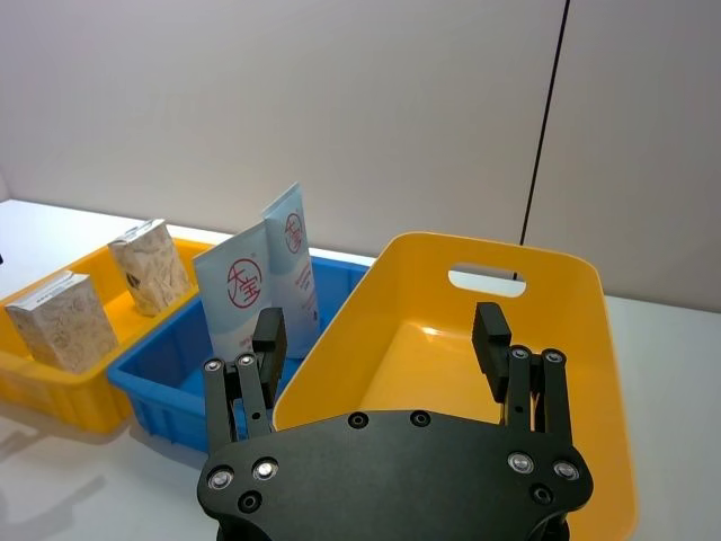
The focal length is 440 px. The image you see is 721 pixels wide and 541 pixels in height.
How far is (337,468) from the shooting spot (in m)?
0.11

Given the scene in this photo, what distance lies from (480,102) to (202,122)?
41.1cm

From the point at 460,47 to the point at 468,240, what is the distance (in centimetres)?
24.2

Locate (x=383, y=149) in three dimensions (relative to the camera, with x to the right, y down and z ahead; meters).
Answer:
(0.029, -0.165, 0.612)

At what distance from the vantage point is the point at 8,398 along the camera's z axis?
404 millimetres

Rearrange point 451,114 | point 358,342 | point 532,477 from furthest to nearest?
point 451,114, point 358,342, point 532,477

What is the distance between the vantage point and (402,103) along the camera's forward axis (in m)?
0.57

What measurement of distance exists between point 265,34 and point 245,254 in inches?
15.29

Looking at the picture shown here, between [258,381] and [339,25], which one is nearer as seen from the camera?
[258,381]

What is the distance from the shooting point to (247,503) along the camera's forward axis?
0.340 ft

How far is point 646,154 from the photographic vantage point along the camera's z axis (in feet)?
1.72

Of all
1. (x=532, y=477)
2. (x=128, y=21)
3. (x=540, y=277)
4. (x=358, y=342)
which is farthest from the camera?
(x=128, y=21)

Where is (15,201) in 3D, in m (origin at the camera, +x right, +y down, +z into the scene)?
(-0.657, -0.127, 0.828)

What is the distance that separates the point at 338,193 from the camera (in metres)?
0.67

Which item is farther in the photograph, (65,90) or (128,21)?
(65,90)

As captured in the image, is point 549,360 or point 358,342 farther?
point 358,342

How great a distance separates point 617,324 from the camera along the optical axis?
0.55 m

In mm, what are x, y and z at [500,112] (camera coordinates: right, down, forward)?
(171, -194, 547)

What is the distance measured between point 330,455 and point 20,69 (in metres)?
0.90

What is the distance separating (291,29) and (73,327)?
0.43 m

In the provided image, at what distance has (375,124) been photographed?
1.963 ft

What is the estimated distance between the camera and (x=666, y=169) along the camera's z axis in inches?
20.69

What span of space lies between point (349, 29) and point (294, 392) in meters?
0.46
